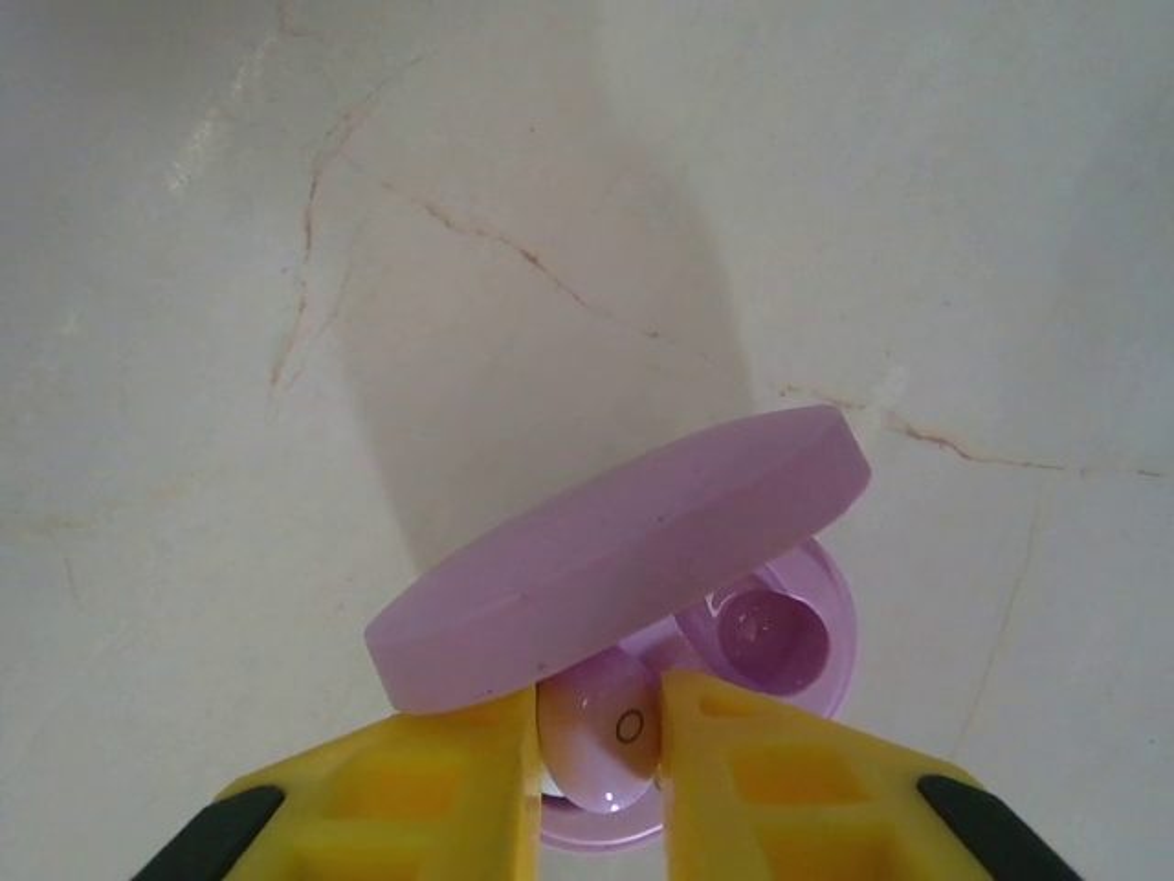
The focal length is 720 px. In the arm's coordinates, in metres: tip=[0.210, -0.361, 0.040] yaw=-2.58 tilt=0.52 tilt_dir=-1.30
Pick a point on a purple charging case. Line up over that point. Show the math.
Purple charging case: at (633, 560)
Spot straight below the gripper: (600, 708)
Error right in the picture ≈ -0.002 m
Error up in the picture ≈ 0.023 m
Picture right, in the arm's axes = (cos(yaw), sin(yaw)) = (cos(-2.58), sin(-2.58)) = (-0.846, -0.533)
Picture up, in the arm's axes = (-sin(yaw), cos(yaw)) = (0.533, -0.846)
Move = error right × picture right + error up × picture up = -0.002 × (-0.846, -0.533) + 0.023 × (0.533, -0.846) = (0.014, -0.018) m
Goal = tip + move = (0.210, -0.361) + (0.014, -0.018) = (0.224, -0.379) m
Length of the move = √(0.014² + (-0.018)²) = 0.023 m
Lined up already (within 0.02 m)? 0.023 ≥ 0.02, so no
